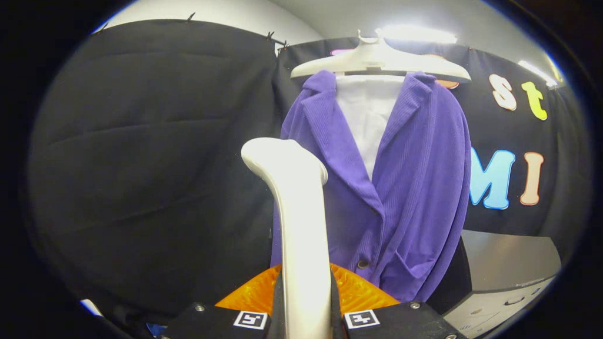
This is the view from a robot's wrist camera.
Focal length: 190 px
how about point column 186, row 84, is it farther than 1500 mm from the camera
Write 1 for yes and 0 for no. 0
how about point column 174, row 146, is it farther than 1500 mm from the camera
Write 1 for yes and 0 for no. 0
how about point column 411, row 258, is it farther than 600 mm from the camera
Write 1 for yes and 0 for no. 0
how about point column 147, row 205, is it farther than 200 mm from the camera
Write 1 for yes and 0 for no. 1
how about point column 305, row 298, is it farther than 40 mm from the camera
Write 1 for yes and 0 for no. 1
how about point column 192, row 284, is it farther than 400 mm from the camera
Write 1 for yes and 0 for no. 1
